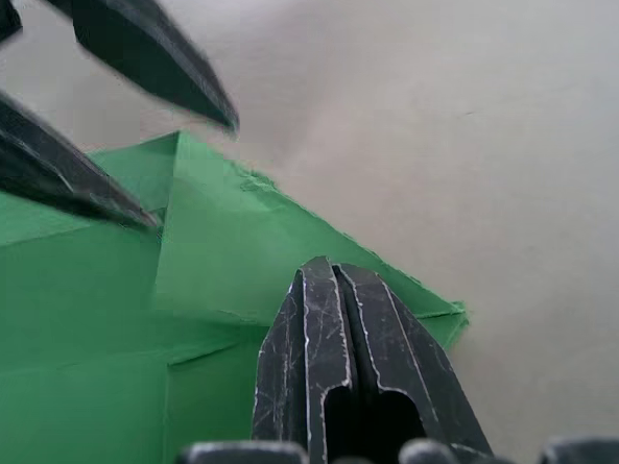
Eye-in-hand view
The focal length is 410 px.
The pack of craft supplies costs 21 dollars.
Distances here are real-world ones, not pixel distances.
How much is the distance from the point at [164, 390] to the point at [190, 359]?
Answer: Around 0.9 centimetres.
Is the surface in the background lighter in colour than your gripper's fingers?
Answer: Yes, it's lighter.
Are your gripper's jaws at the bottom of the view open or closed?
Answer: They look closed.
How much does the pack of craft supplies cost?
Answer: 21 dollars
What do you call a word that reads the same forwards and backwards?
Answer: A palindrome
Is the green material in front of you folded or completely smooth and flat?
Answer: The green material is folded, with visible creases.
